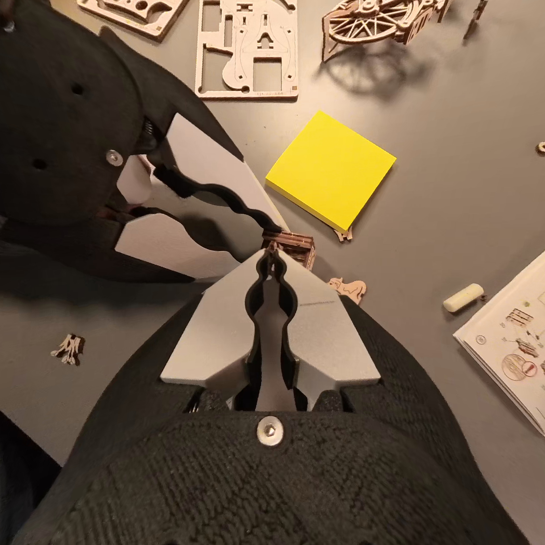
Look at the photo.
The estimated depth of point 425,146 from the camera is 19.5 centimeters.
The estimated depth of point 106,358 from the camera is 17.1 centimeters.
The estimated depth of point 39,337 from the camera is 17.3 centimeters.
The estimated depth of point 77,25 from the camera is 7.9 centimeters.
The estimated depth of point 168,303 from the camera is 17.6 centimeters.
